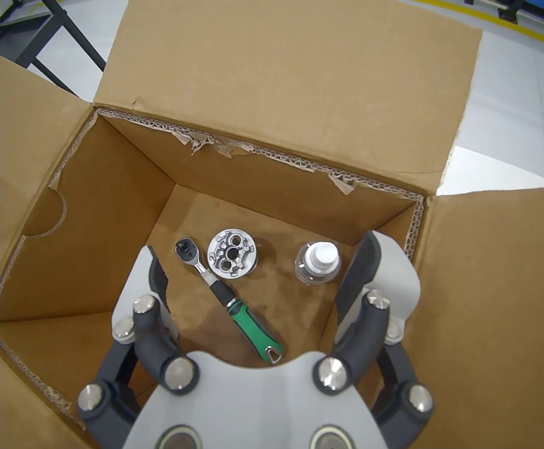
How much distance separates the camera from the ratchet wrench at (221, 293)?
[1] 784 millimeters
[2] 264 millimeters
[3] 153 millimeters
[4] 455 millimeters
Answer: 2
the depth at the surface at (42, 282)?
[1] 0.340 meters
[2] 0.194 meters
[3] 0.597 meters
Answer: 2
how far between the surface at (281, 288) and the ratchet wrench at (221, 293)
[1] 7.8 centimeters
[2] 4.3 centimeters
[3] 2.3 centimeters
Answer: 1
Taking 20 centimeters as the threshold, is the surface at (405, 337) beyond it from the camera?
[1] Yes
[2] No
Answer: 2
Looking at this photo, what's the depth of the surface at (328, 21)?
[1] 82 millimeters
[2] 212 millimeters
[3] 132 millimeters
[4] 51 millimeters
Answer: 3
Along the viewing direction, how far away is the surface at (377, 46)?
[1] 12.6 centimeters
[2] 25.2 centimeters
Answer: 1
